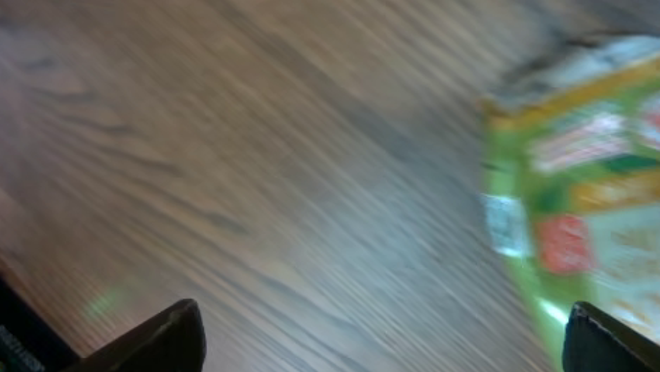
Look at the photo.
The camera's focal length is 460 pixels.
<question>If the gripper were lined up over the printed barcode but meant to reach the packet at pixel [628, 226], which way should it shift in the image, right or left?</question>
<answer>Right</answer>
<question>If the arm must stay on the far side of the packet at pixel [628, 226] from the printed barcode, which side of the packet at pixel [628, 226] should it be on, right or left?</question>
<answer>Right</answer>
